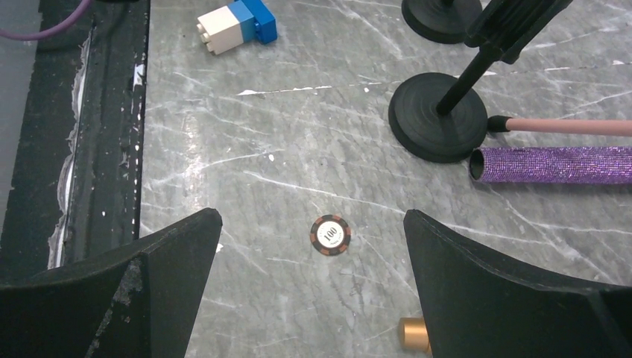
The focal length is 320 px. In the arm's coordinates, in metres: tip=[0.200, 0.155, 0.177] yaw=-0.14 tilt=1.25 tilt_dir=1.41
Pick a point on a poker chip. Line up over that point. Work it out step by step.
Poker chip: pixel (330, 233)
Where the gripper would land: (302, 264)
Error right in the image ≈ 0.027 m
Error up in the image ≈ 0.031 m
Image right, in the arm's axes = (cos(yaw), sin(yaw)) = (cos(-0.14), sin(-0.14)) = (0.990, -0.140)
Image up, in the arm's axes = (-sin(yaw), cos(yaw)) = (0.140, 0.990)
Move = error right × image right + error up × image up = 0.027 × (0.990, -0.140) + 0.031 × (0.140, 0.990) = (0.031, 0.027) m
Goal = tip + move = (0.200, 0.155) + (0.031, 0.027) = (0.231, 0.182) m
Length of the move = √(0.031² + 0.027²) = 0.041 m
Already lined up (within 0.02 m)? 0.041 ≥ 0.02, so no
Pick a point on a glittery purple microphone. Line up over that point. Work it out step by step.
Glittery purple microphone: pixel (567, 164)
Where the gripper would land: (302, 264)
Error right in the image ≈ 0.271 m
Error up in the image ≈ 0.099 m
Image right, in the arm's axes = (cos(yaw), sin(yaw)) = (cos(-0.14), sin(-0.14)) = (0.990, -0.140)
Image up, in the arm's axes = (-sin(yaw), cos(yaw)) = (0.140, 0.990)
Move = error right × image right + error up × image up = 0.271 × (0.990, -0.140) + 0.099 × (0.140, 0.990) = (0.282, 0.060) m
Goal = tip + move = (0.200, 0.155) + (0.282, 0.060) = (0.482, 0.215) m
Length of the move = √(0.282² + 0.060²) = 0.288 m
Already lined up (within 0.02 m)? 0.288 ≥ 0.02, so no
